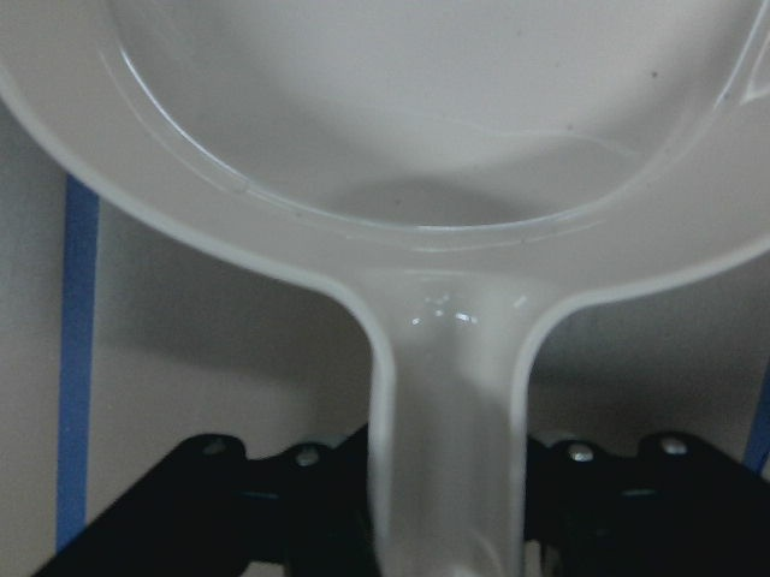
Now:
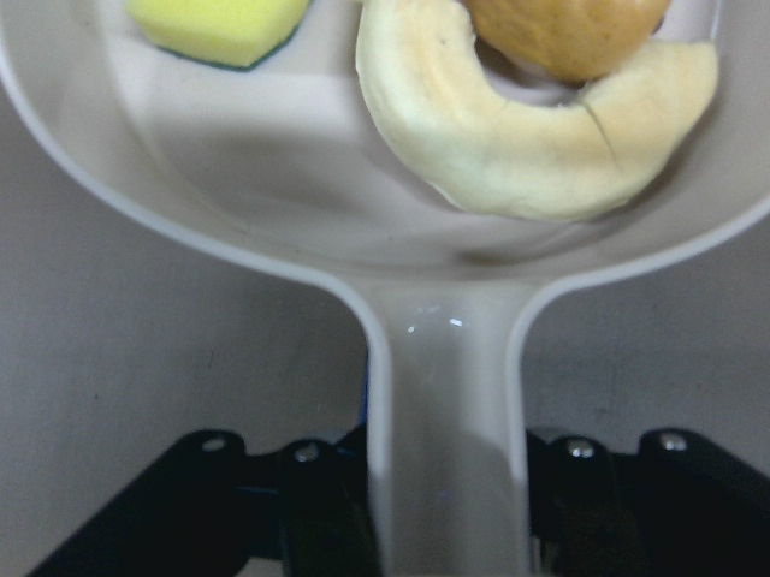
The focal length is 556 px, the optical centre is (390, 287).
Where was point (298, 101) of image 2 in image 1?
out of view
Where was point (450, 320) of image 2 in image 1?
moved
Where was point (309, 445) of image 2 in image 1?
on the gripper
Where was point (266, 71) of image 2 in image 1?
out of view
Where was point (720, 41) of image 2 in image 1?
out of view
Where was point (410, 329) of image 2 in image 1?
moved
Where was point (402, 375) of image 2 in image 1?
moved
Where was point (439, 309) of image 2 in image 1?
moved
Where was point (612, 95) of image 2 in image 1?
out of view
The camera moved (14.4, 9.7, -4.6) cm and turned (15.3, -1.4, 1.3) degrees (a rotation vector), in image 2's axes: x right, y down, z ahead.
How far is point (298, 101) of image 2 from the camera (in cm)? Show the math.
Match in image 1: out of view, so can't triangulate
Estimated depth ≈ 17.7 cm
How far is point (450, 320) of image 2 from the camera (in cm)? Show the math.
Match in image 1: it moved, so can't triangulate
Estimated depth ≈ 12.1 cm
